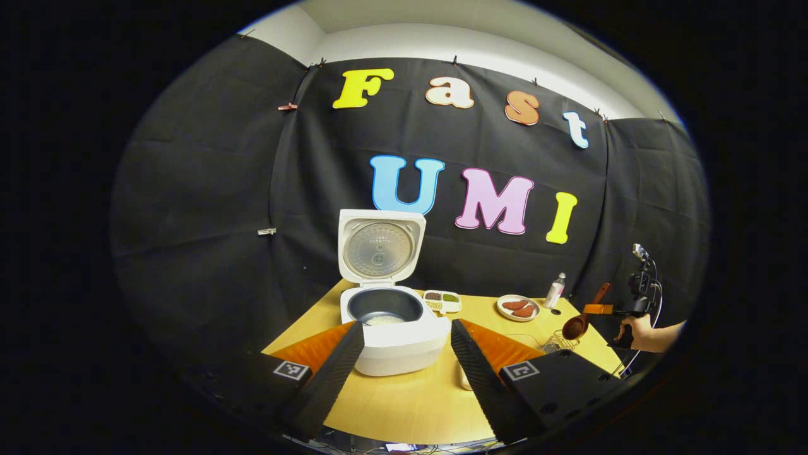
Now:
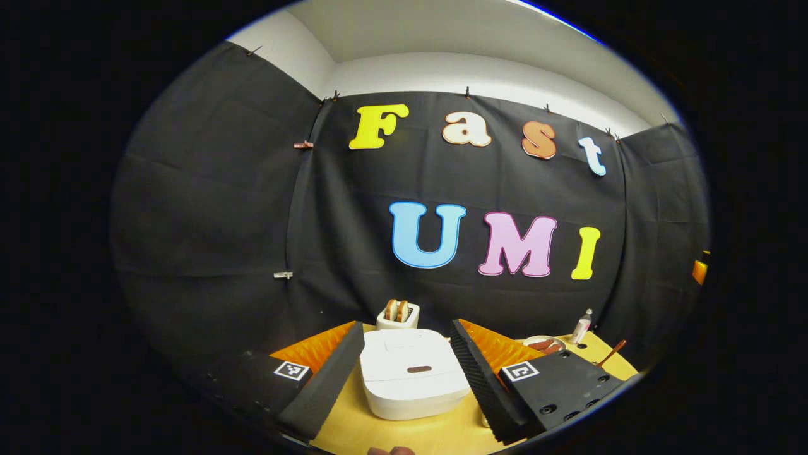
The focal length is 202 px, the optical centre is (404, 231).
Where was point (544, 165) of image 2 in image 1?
[525, 130]
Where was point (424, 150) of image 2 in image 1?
[407, 108]
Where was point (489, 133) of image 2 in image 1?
[472, 97]
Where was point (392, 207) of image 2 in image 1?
[373, 160]
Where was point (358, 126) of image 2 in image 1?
[343, 87]
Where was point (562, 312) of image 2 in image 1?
[535, 272]
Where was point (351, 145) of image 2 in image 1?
[334, 105]
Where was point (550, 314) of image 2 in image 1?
[524, 272]
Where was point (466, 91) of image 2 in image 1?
[453, 59]
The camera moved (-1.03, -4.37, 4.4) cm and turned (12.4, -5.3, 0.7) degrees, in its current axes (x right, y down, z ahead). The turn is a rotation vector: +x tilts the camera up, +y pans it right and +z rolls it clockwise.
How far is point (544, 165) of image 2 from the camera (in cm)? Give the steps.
Same point in image 1: (525, 130)
Lens distortion: too large to triangulate
Estimated depth ≈ 76.5 cm
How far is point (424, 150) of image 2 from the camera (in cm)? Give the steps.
Same point in image 1: (407, 108)
Lens distortion: too large to triangulate
Estimated depth ≈ 88.7 cm
